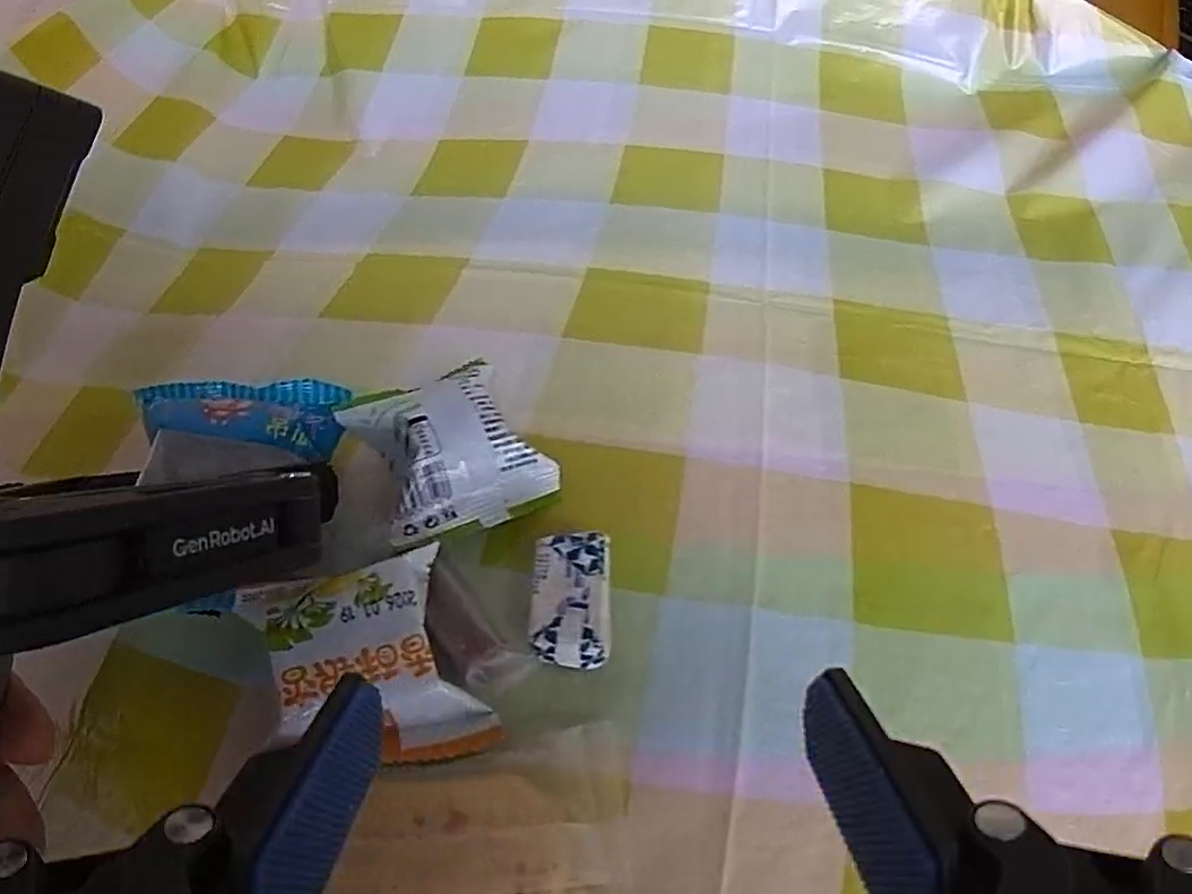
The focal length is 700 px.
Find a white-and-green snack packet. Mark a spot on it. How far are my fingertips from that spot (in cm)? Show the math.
Where the fingertips would meet: at (600, 699), depth ≈ 12.9 cm
White-and-green snack packet: at (463, 469), depth ≈ 20.2 cm
Ahead = object depth - fingertip depth = 20.2 - 12.9 = 7.3 cm
Right of the fingertips ≈ -4.0 cm
Down from the fingertips ≈ -4.8 cm
Distance = sqrt(ahead^2 + right^2 + down^2) = sqrt(7.3^2 + (-4.0)^2 + (-4.8)^2) = 9.6 cm
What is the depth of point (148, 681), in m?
0.179
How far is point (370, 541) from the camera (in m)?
0.212
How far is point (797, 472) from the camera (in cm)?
23.2
